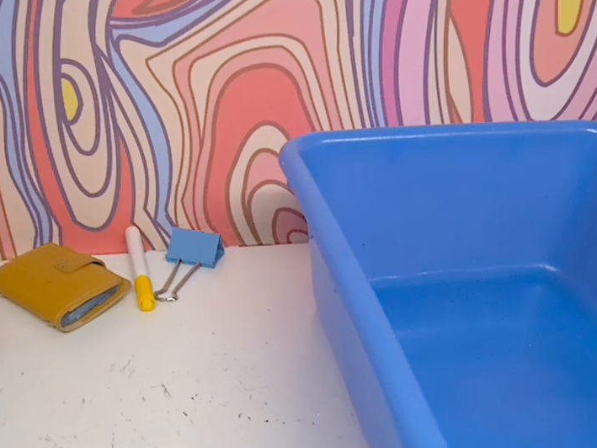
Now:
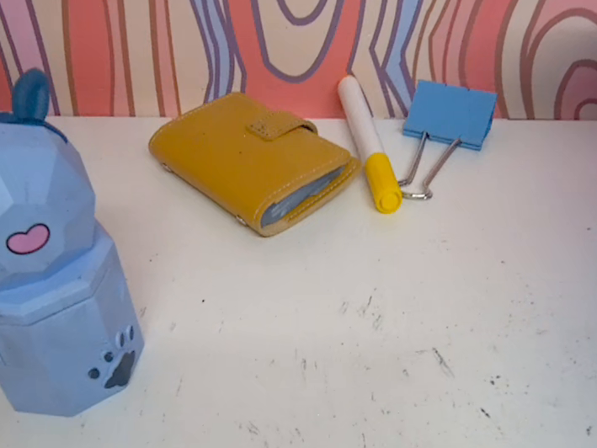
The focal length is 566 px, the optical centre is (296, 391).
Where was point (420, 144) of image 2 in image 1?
[176, 266]
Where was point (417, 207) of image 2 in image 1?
[167, 306]
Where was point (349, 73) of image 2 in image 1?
[132, 224]
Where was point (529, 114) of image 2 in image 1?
[258, 241]
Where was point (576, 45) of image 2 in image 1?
[276, 199]
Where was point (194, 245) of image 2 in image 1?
[19, 341]
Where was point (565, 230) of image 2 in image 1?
[254, 311]
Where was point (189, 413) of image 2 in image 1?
[9, 435]
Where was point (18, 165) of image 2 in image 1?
out of view
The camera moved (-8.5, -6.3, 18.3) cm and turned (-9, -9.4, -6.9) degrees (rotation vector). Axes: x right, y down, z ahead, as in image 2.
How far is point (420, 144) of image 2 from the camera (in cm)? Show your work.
Match in image 1: (176, 266)
Lens distortion: small, but non-square pixels can throw off triangulation
Depth ≈ 35.0 cm
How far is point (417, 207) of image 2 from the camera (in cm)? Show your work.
Match in image 1: (167, 306)
Lens distortion: small, but non-square pixels can throw off triangulation
Depth ≈ 31.5 cm
